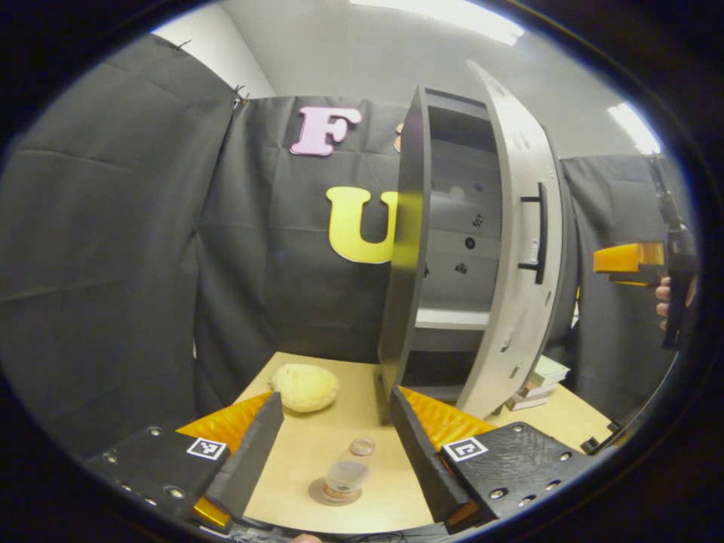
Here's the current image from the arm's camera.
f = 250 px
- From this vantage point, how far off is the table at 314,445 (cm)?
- approx. 40.2 centimeters
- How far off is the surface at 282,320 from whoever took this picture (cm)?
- approx. 85.7 centimeters
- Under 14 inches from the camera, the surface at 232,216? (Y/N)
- N
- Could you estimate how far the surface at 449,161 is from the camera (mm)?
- approx. 718 millimeters
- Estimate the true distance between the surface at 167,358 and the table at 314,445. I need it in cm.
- approx. 61.3 centimeters
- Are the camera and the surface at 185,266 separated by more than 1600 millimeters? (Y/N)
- N
